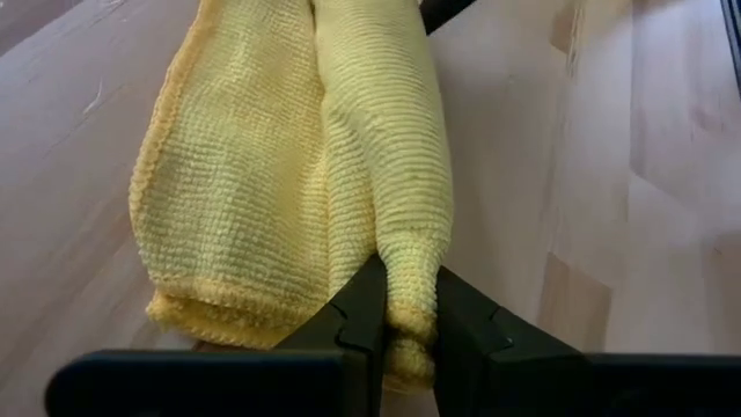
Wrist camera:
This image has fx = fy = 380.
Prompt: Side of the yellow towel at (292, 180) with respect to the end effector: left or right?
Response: left

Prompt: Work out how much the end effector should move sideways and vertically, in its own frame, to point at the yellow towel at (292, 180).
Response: left: 3.5 cm / up: 2.5 cm

